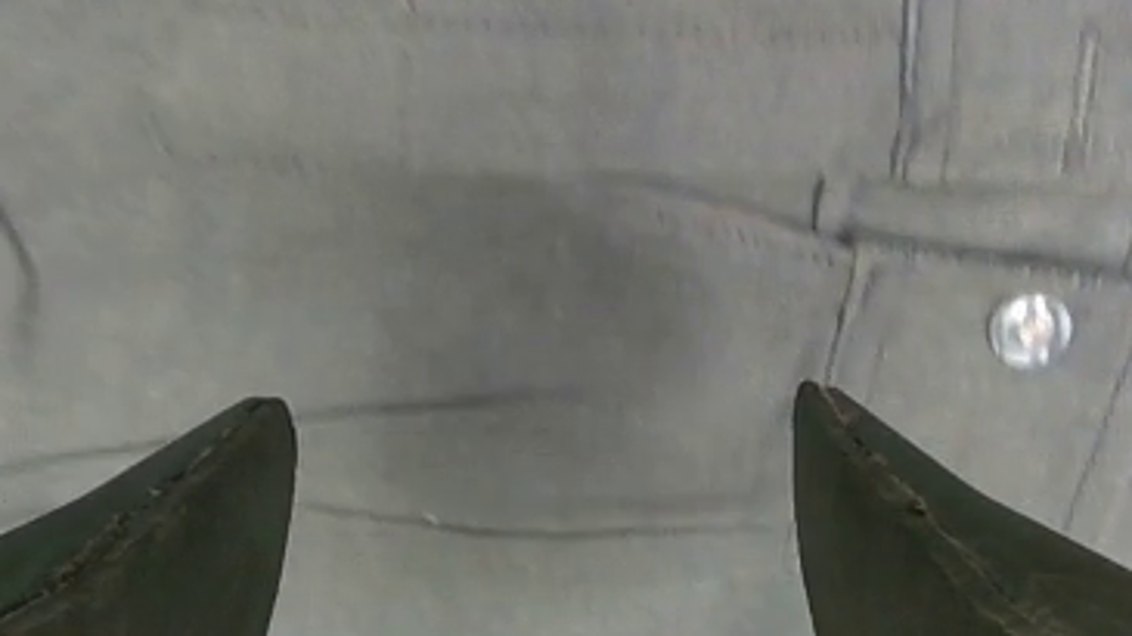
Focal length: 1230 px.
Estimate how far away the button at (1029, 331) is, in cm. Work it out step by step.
Real size: about 1.5 cm
Edge pixels: (987, 331), (1074, 331)
Apparent size = 1074 - 987 = 87 px
Depth = focal length * real size / apparent size = 1230 * 1.5 / 87 = 21.2 cm
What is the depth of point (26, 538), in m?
0.10
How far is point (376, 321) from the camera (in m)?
0.19
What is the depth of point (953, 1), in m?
0.18
